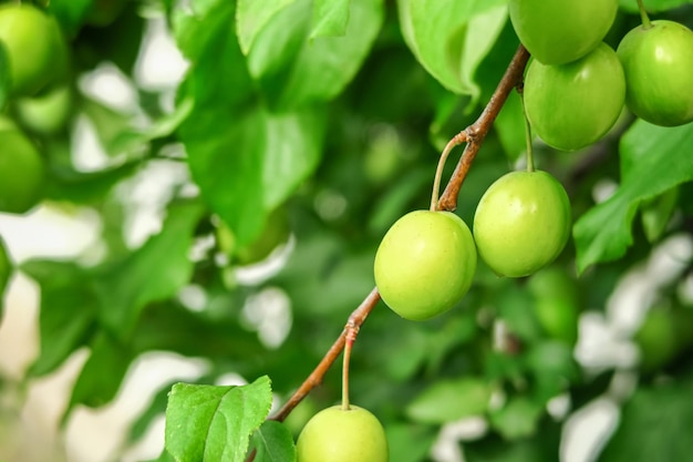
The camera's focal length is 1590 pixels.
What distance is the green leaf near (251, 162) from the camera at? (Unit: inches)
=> About 24.3 inches from the camera.
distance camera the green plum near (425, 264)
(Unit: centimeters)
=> 42.7 centimeters or so.
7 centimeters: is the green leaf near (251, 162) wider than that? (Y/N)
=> N
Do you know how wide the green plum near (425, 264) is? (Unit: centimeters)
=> Around 3.1 centimeters, I'd say.
